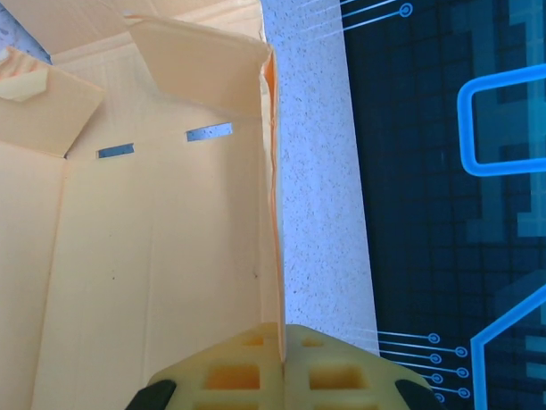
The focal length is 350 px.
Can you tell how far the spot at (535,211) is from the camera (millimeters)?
459
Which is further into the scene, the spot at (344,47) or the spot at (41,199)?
spot at (344,47)
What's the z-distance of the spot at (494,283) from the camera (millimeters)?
501
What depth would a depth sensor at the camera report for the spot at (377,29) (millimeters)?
511
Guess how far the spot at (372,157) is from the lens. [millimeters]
552
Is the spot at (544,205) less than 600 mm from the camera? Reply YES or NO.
YES
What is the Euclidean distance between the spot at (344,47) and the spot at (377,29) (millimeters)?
53
